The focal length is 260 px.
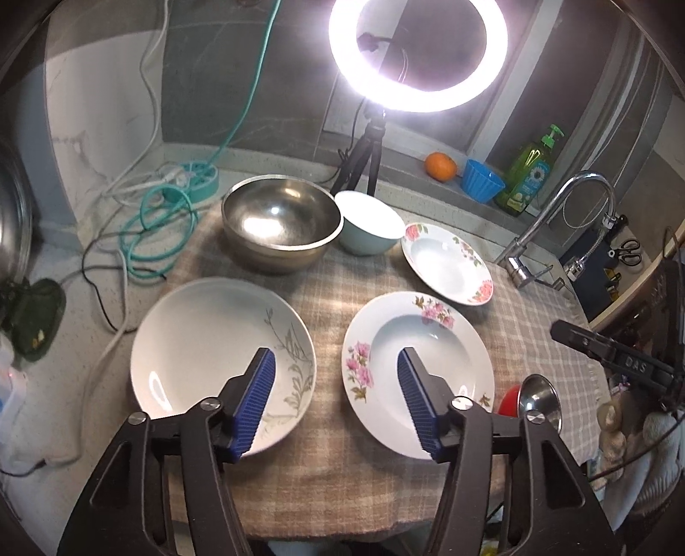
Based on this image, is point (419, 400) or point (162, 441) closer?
point (162, 441)

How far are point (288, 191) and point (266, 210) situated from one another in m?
0.041

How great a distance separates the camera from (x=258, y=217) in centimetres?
32.4

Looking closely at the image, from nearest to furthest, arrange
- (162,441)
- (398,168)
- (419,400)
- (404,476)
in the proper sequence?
(162,441) < (419,400) < (404,476) < (398,168)

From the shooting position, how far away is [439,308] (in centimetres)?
32.8

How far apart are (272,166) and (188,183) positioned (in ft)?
0.581

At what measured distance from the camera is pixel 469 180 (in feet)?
1.727

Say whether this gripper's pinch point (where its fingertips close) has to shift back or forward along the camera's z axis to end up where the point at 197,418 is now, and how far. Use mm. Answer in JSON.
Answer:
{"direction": "back", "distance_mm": 66}

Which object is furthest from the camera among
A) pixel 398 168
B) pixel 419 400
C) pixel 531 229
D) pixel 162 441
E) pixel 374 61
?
pixel 398 168

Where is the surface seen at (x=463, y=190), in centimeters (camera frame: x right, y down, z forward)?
(30.1, -22.5, 55.3)

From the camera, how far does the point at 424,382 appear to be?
0.087 m

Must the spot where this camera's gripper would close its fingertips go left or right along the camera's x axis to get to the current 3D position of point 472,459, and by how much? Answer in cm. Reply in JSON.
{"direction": "right", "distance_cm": 3.4}

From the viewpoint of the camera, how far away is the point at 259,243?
250 millimetres

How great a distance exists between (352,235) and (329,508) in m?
0.312

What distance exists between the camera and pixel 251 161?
0.483 meters

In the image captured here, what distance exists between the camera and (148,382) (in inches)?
7.16

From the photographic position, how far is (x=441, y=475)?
218mm

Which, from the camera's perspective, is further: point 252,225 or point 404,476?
point 252,225

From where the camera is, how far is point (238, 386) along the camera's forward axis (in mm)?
85

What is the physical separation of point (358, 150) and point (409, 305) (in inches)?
10.34

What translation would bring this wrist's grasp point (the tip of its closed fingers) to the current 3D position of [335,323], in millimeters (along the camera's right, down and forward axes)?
(-3, 10, 170)

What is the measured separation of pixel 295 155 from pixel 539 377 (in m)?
0.574

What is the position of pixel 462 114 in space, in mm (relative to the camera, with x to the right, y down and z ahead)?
(309, -423, 502)

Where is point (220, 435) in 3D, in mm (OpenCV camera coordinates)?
(-36, 46, 66)

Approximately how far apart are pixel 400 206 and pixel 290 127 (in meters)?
0.290

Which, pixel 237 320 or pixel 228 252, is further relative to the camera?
pixel 228 252

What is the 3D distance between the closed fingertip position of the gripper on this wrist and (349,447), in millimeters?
153
